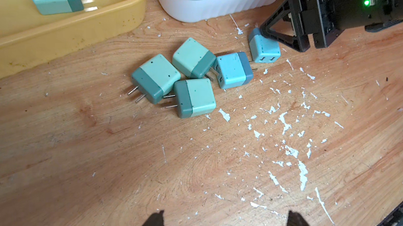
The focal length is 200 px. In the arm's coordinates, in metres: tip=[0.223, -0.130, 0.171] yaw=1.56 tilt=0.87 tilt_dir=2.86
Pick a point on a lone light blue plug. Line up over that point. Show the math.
Lone light blue plug: at (264, 47)
Going straight down, the gripper lands at: (181, 202)
Offset right in the image ≈ 0.107 m
Offset up in the image ≈ 0.201 m
Image right, in the arm's axes = (cos(yaw), sin(yaw)) = (cos(1.56), sin(1.56)) = (0.011, 1.000)
Image up, in the arm's axes = (-sin(yaw), cos(yaw)) = (-1.000, 0.011)
Move = offset right × image right + offset up × image up = 0.107 × (0.011, 1.000) + 0.201 × (-1.000, 0.011) = (-0.200, 0.109) m
New position = tip + move = (0.223, -0.130) + (-0.200, 0.109) = (0.023, -0.021) m
Length of the move = √((-0.200)² + 0.109²) = 0.228 m
Lined up to begin with (within 0.02 m)? 0.228 ≥ 0.02, so no
